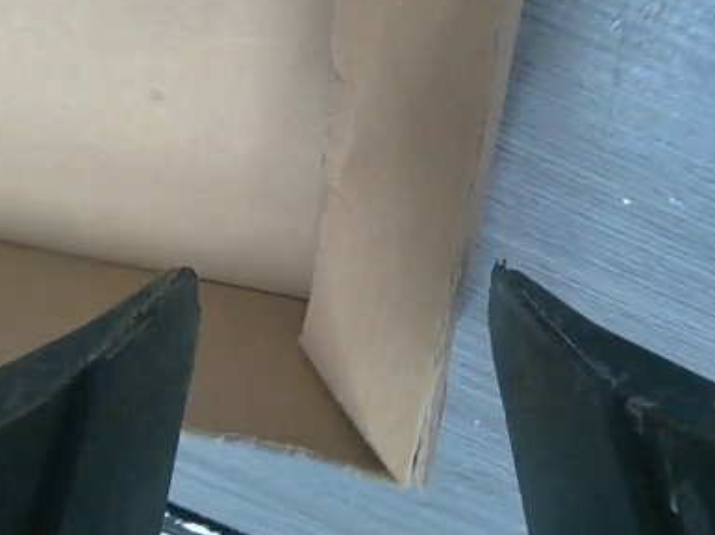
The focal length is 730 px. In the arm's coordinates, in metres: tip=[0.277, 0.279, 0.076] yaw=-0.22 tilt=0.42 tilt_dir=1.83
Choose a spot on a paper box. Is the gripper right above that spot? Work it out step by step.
Paper box: at (121, 6)
Spot straight below the gripper: (366, 198)
Gap right in the picture ~ -0.076 m
Gap up in the picture ~ 0.035 m
Picture right, in the arm's axes = (cos(yaw), sin(yaw)) = (cos(-0.22), sin(-0.22)) = (0.976, -0.218)
Picture up, in the arm's axes = (-sin(yaw), cos(yaw)) = (0.218, 0.976)
Move = gap right * picture right + gap up * picture up = -0.076 * (0.976, -0.218) + 0.035 * (0.218, 0.976) = (-0.067, 0.051) m
New position = tip + move = (0.277, 0.279) + (-0.067, 0.051) = (0.210, 0.330) m
Distance to move = sqrt((-0.067)**2 + 0.051**2) = 0.084 m
Lined up (within 0.02 m)? 0.084 >= 0.02, so no
